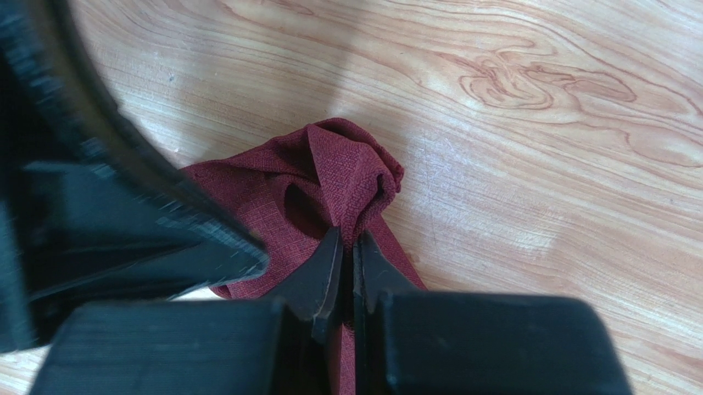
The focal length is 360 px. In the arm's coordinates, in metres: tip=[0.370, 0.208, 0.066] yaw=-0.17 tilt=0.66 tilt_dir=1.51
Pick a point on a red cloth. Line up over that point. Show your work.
Red cloth: at (272, 185)
Going straight down, the gripper lands at: (354, 207)
Offset right in the image ≈ -0.040 m
Offset up in the image ≈ 0.016 m
Image right, in the arm's axes = (cos(yaw), sin(yaw)) = (cos(-0.17), sin(-0.17)) = (0.986, -0.169)
Image up, in the arm's axes = (-sin(yaw), cos(yaw)) = (0.169, 0.986)
Move = offset right × image right + offset up × image up = -0.040 × (0.986, -0.169) + 0.016 × (0.169, 0.986) = (-0.037, 0.023) m
Goal = tip + move = (0.370, 0.208) + (-0.037, 0.023) = (0.333, 0.231) m
Length of the move = √((-0.037)² + 0.023²) = 0.044 m
Lined up to begin with (within 0.02 m)? 0.044 ≥ 0.02, so no
